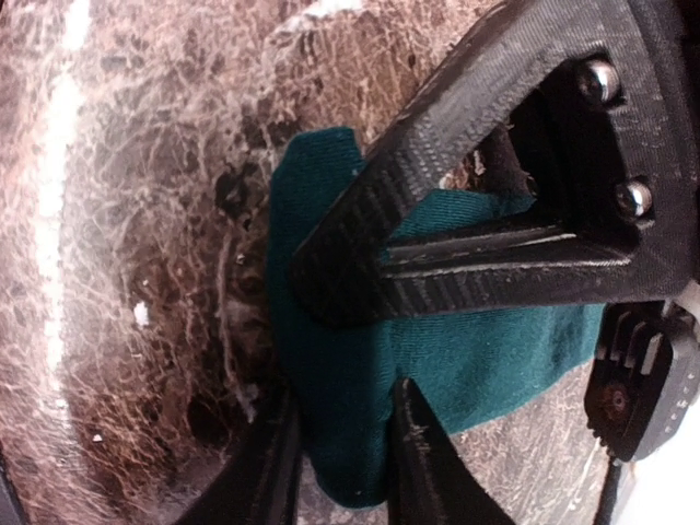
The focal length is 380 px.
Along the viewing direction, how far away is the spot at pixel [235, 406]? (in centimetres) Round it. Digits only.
9

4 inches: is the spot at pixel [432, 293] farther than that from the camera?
No

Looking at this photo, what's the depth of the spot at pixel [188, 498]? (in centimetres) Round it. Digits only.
8

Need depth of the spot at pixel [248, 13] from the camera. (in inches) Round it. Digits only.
3

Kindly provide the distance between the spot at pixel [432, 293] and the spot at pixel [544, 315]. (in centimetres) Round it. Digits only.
9

